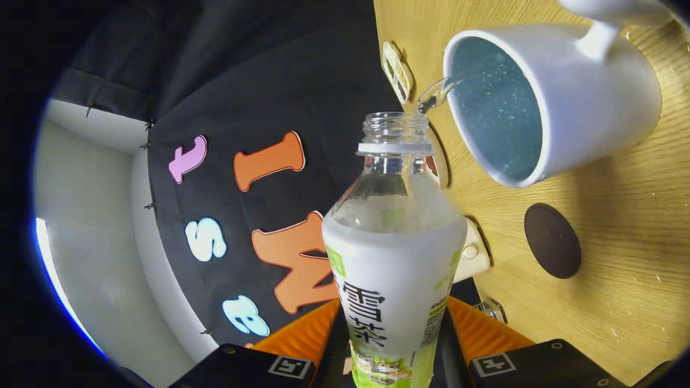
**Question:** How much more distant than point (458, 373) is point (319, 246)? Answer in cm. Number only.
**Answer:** 67

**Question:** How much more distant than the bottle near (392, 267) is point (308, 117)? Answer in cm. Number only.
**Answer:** 70

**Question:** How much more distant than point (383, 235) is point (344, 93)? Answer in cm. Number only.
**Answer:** 68

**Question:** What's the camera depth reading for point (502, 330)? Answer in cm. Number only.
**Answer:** 8

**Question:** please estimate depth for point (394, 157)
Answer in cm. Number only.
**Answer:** 9

